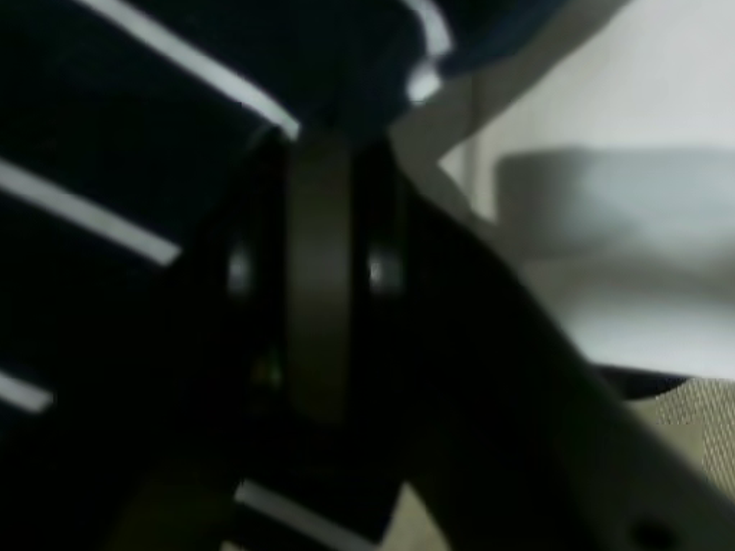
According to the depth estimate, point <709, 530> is 5.8 centimeters from the camera.
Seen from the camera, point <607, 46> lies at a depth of 9.7 centimeters.
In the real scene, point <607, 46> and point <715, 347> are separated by 4.3 centimeters, point to point.
